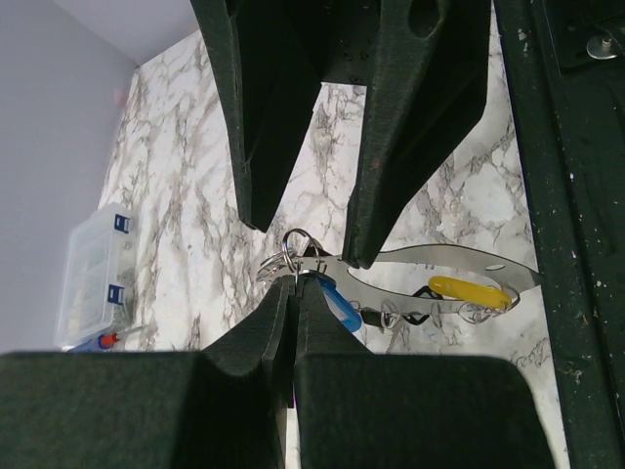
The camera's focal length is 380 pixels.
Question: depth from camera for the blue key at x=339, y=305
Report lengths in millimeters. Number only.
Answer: 161

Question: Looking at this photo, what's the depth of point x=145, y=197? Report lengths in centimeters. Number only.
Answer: 64.3

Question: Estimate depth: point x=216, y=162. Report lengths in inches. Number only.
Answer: 22.2

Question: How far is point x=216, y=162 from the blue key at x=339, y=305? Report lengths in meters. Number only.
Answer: 0.455

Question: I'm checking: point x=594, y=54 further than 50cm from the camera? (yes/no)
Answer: no

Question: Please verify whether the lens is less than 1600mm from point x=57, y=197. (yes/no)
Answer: yes

